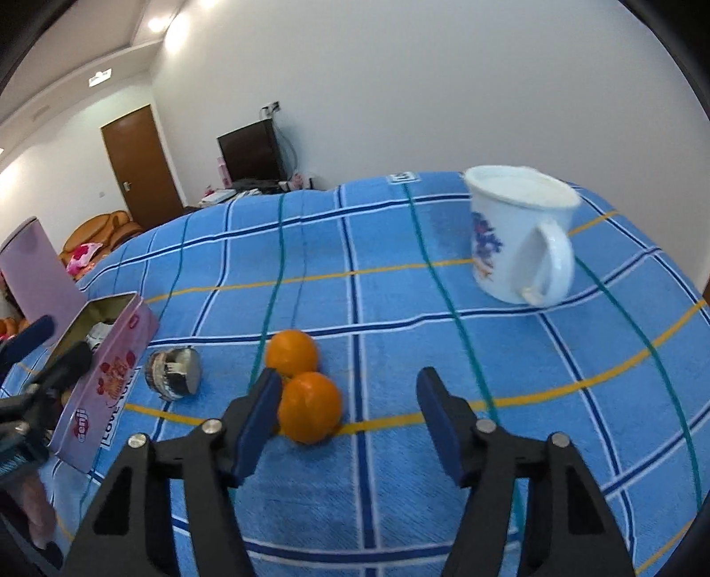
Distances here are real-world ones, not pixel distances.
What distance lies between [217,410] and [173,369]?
4.3cm

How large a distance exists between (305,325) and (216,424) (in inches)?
5.89

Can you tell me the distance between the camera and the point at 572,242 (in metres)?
0.207

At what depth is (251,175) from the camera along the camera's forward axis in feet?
5.881

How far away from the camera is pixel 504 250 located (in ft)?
0.570

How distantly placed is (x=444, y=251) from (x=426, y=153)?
1052 millimetres

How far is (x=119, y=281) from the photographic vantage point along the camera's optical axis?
12.97 inches

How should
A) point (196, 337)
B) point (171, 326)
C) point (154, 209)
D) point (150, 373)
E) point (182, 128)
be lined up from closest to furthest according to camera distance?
point (150, 373), point (196, 337), point (171, 326), point (182, 128), point (154, 209)

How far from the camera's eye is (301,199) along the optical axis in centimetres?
31.2

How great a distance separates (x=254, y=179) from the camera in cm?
180.4

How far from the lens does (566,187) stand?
153 millimetres

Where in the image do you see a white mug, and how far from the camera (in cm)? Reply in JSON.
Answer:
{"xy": [519, 240], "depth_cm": 16.0}

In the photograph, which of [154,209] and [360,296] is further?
[154,209]

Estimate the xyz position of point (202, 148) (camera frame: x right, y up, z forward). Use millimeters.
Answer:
(-1594, 1713, 2331)

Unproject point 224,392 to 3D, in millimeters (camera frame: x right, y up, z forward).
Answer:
(-91, -66, 180)

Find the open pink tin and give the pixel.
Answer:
[111, 391]

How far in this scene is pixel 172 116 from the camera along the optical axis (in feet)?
7.863

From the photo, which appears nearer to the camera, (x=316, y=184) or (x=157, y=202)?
(x=316, y=184)

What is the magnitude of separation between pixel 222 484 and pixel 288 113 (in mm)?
1863
